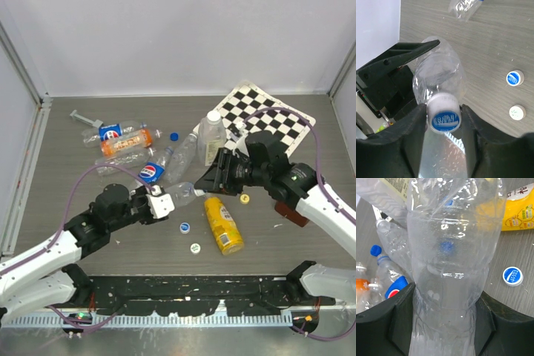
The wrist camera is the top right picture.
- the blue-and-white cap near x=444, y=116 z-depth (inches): 5
